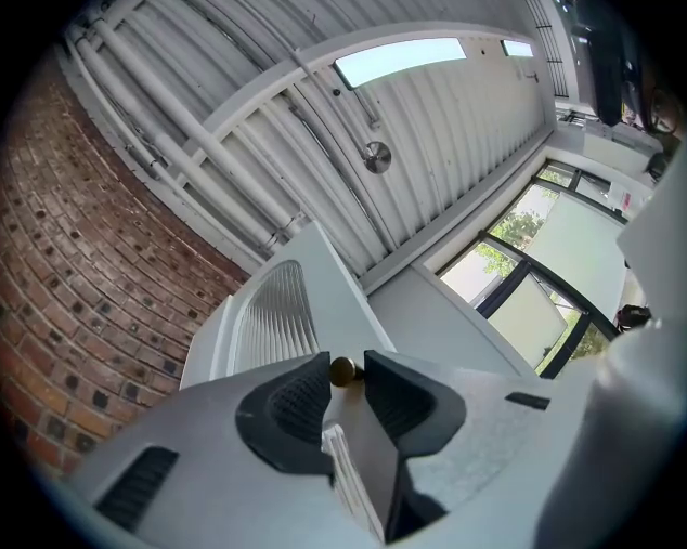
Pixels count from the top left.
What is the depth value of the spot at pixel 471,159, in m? 1.392 meters
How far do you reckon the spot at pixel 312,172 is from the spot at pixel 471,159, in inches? 73.6 inches
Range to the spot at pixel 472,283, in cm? 153.2 centimeters
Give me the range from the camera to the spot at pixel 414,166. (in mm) 1335 millimeters
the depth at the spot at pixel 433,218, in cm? 175.2 centimeters
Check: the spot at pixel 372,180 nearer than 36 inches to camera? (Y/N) N
